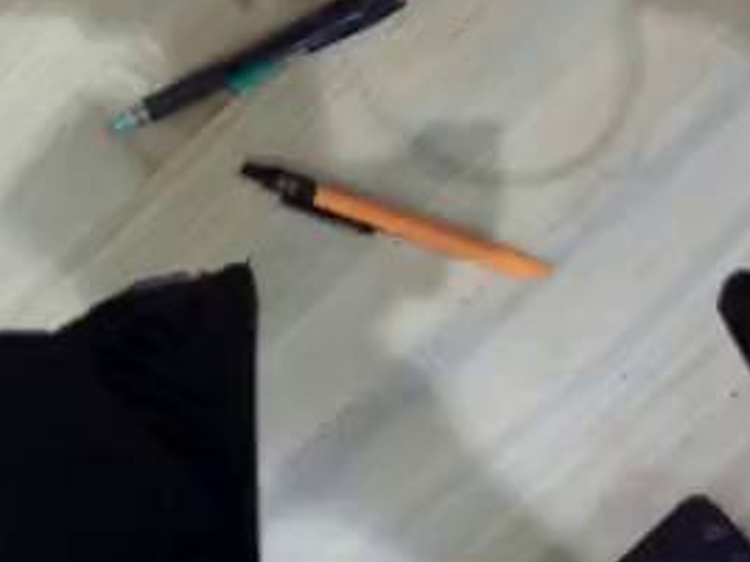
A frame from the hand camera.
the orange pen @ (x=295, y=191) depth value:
43.7cm
